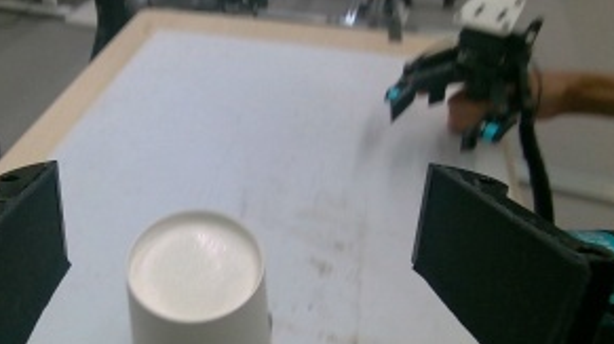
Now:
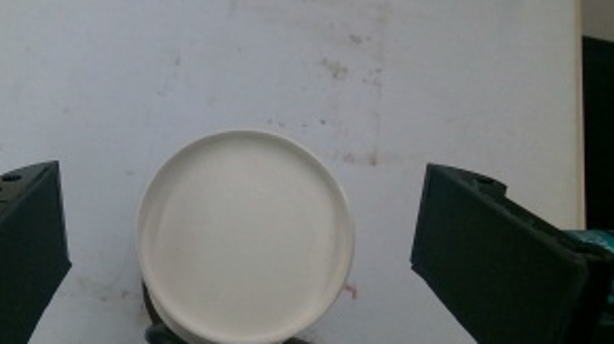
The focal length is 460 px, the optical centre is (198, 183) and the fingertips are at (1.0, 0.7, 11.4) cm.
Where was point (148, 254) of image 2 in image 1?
[131, 284]
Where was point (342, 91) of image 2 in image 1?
[327, 284]
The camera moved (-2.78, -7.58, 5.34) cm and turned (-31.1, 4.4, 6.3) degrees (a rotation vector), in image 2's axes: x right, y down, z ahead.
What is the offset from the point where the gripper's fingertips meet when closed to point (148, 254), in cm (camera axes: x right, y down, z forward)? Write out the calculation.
Match in image 1: (131, 284)
Lens distortion: small
Without the rotation = (131, 284) rotated by (31.1, -4.4, -6.3) degrees = (89, 37)
Shift in y = 37 − 254 = -217 px
Pixels from centre = 37 − 183 = -146 px
Depth = (focal length × move down − pixels from centre × move ahead) ÷ shift = (460 × (-7.58) − (-146) × 5.34) ÷ (-217) = (-3486.8 − (-779.64)) ÷ (-217) = -2707.16 ÷ (-217) = 12.5 cm
Right of the camera = (x − centre x) × depth ÷ focal length = (148 − 198) × 12.5 ÷ 460 = -1.4 cm
Down from the camera = (y − centre y) × depth ÷ focal length = (254 − 183) × 12.5 ÷ 460 = 1.9 cm
From the fingertips = (right, down, depth) − fingertips = (-1.4, 1.9, 12.5) − (1.0, 0.7, 11.4) = (-2.4, 1.2, 1.1) cm
Would closing now pinch that exact spot? maybe
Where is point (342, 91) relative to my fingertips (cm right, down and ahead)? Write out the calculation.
Match in image 1: (327, 284)
Lens distortion: small
Without the rotation = (327, 284) rotated by (31.1, -4.4, -6.3) degrees = (289, 14)
Shift in y = 14 − 91 = -77 px
Pixels from centre = 14 − 183 = -169 px
Depth = (focal length × move down − pixels from centre × move ahead) ÷ shift = (460 × (-7.58) − (-169) × 5.34) ÷ (-77) = (-3486.8 − (-902.46)) ÷ (-77) = -2584.34 ÷ (-77) = 33.6 cm
Right of the camera = (x − centre x) × depth ÷ focal length = (342 − 198) × 33.6 ÷ 460 = 10.5 cm
Down from the camera = (y − centre y) × depth ÷ focal length = (91 − 183) × 33.6 ÷ 460 = -6.7 cm
From the fingertips = (right, down, depth) − fingertips = (10.5, -6.7, 33.6) − (1.0, 0.7, 11.4) = (9.5, -7.4, 22.2) cm
Would closing now pinch that exact spot? no
